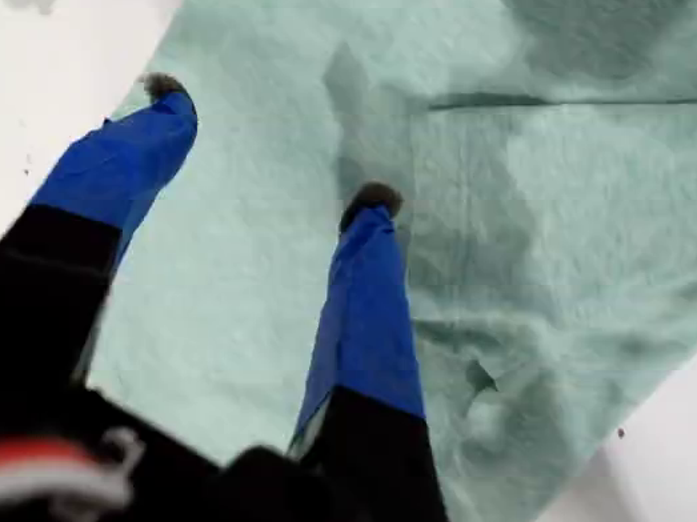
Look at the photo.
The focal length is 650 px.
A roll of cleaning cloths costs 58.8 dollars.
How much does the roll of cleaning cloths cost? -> 58.8 dollars
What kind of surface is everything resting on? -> It's a plain white surface.
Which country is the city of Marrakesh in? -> Morocco
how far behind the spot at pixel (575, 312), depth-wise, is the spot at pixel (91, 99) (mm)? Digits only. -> 108
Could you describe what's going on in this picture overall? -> A two-fingered gripper, with blue wrapping near its dark tips, reaches over a piece of pale green fabric. The fabric has darker patches and some creases, and a white surface shows around it.
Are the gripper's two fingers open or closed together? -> They are open, with a gap between them.
